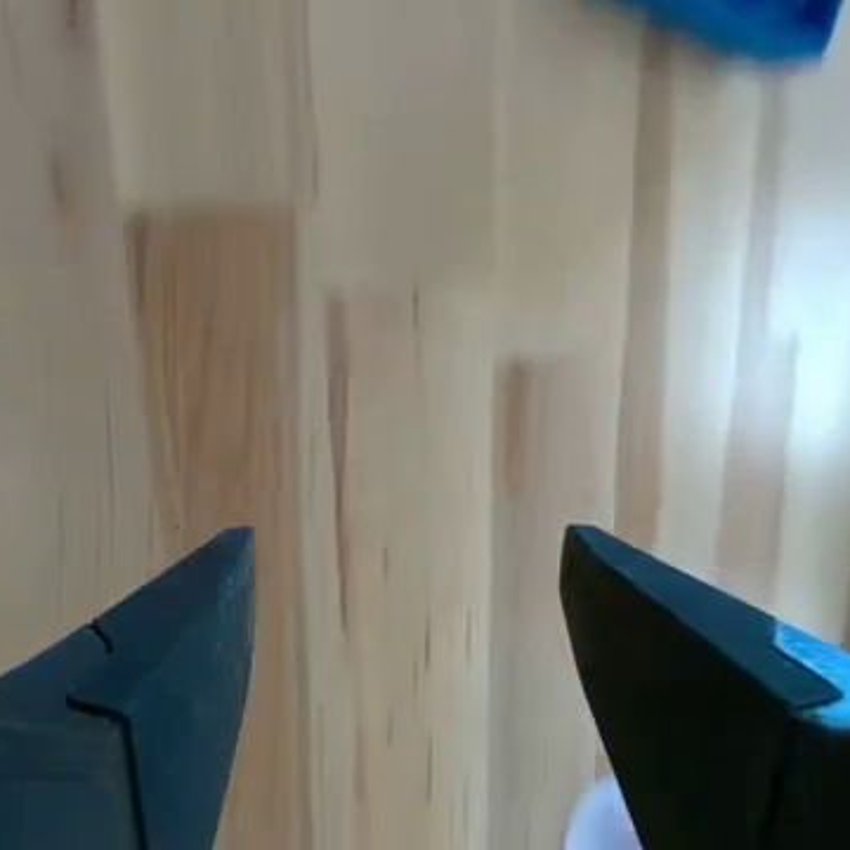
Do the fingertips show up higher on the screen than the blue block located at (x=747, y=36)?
no
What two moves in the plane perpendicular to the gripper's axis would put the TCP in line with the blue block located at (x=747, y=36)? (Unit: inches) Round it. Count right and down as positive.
[3, -3]
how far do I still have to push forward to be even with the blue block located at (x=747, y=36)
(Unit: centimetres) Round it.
11
